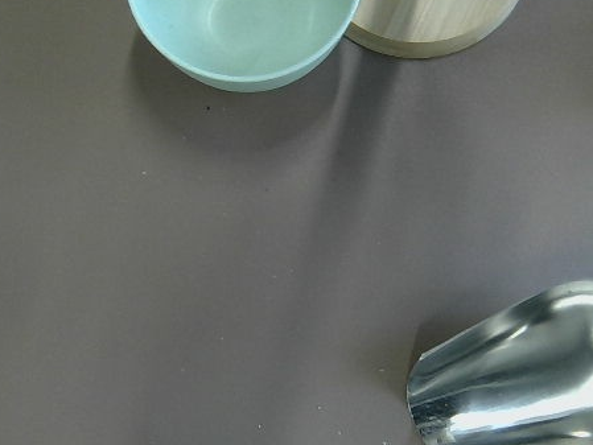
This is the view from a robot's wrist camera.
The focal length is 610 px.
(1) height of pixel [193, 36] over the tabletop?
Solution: About 1.6 cm.
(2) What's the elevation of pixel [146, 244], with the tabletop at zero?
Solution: About 0.0 cm.
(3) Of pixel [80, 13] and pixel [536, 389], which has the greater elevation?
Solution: Pixel [536, 389].
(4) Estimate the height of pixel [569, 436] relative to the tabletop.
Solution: About 2.1 cm.
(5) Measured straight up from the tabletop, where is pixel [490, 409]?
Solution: About 1.7 cm.
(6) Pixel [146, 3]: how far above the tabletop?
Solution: About 4.5 cm.
